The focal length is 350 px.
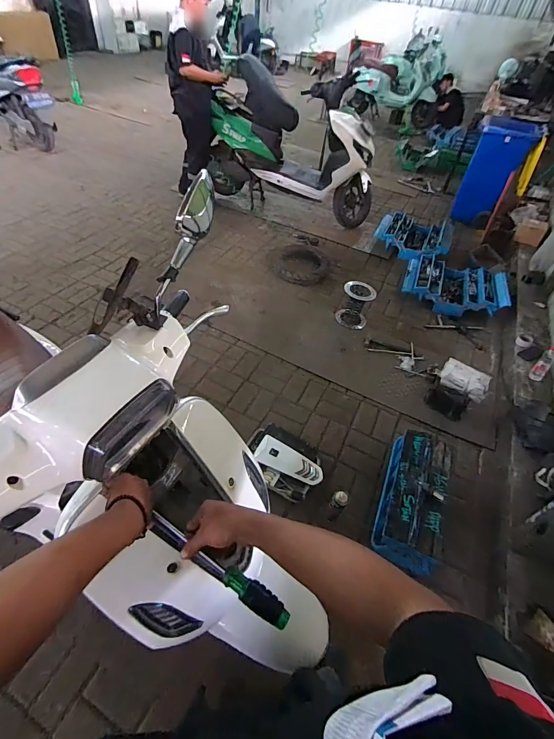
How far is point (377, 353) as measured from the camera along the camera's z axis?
7.619 feet

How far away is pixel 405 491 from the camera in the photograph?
1.433 metres

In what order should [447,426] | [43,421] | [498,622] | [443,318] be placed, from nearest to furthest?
[43,421] → [498,622] → [447,426] → [443,318]

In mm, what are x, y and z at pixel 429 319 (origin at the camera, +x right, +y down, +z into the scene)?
(1102, -363, 2553)

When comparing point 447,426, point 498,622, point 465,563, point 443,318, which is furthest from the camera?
point 443,318

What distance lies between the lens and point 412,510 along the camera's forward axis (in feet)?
4.522

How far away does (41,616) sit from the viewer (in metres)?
0.325

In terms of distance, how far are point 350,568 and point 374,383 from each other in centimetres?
190.4

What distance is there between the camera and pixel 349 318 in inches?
96.38

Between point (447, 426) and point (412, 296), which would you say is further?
point (412, 296)

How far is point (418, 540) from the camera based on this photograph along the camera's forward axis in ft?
4.266

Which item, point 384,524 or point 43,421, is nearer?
point 43,421

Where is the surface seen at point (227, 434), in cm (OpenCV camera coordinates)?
(-11.2, 14.5, 78.3)

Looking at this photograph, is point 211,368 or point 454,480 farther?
point 211,368

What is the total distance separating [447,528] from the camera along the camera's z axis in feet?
5.086

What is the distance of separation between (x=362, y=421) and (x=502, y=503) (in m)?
0.700

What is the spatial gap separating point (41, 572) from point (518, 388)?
2.280m

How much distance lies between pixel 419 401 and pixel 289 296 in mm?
1206

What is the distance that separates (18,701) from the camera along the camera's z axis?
3.456 feet

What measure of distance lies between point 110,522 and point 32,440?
16.5 cm

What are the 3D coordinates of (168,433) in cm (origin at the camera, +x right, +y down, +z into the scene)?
(-20.5, 12.0, 65.8)

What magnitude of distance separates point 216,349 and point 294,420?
2.253 feet

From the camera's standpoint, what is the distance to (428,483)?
1463mm
